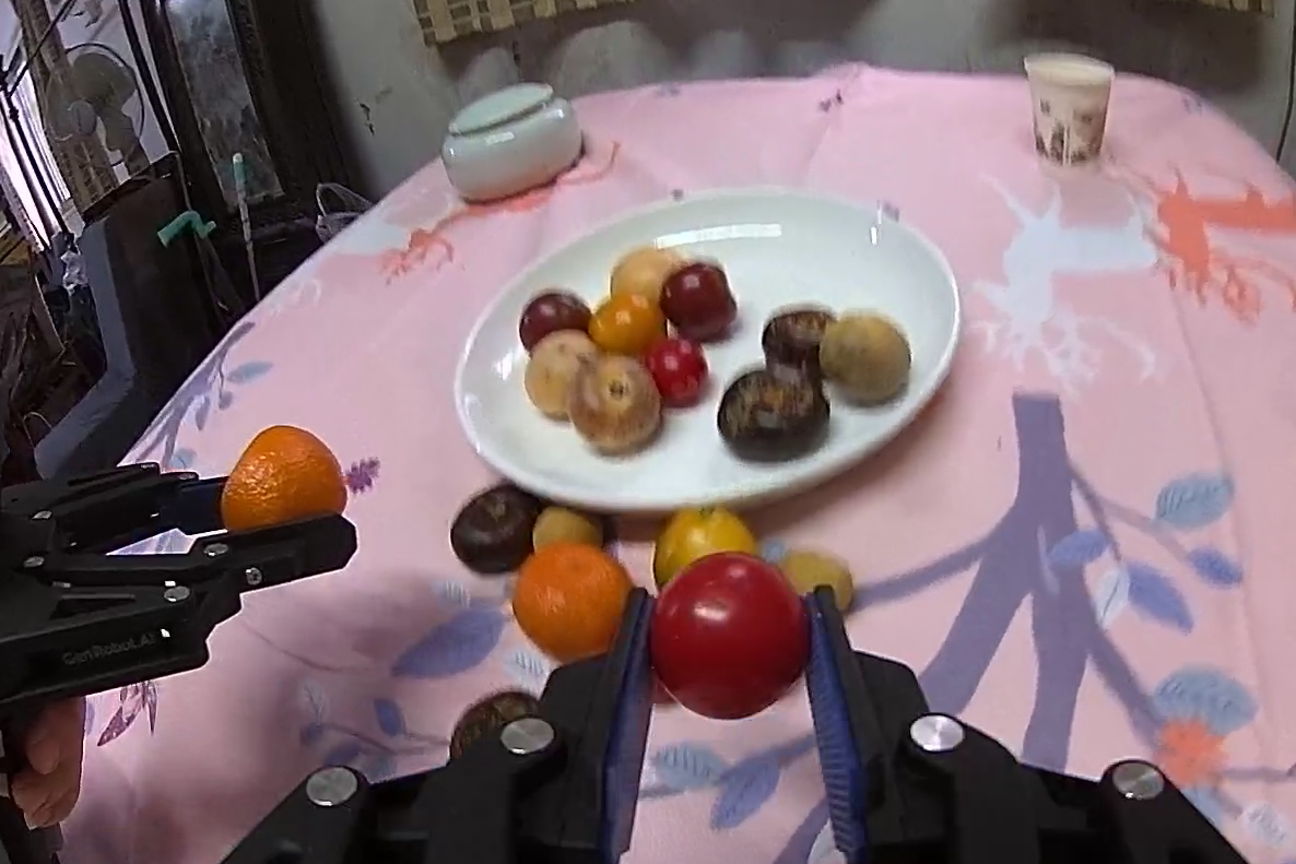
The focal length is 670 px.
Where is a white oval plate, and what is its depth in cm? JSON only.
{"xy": [782, 245], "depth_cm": 39.7}
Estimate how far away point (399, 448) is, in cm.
34.5
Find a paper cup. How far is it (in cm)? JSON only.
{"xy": [1068, 86], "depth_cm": 39.9}
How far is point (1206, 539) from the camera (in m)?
0.22
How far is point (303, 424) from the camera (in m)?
0.37
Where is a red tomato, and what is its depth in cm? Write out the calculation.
Position in the image: (728, 624)
Edge pixels: (662, 684), (794, 588)
Size in the image = sqrt((794 - 662)^2 + (684 - 588)^2) = 163 px
True size: about 2.7 cm
Depth = focal length * true size / size in the image = 670 * 2.7 / 163 = 11.1 cm
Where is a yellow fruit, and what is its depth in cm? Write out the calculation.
Position in the image: (691, 535)
Edge pixels: (654, 555), (744, 523)
Size in the image = sqrt((744 - 654)^2 + (555 - 523)^2) = 96 px
True size: about 3.3 cm
Depth = focal length * true size / size in the image = 670 * 3.3 / 96 = 23.0 cm
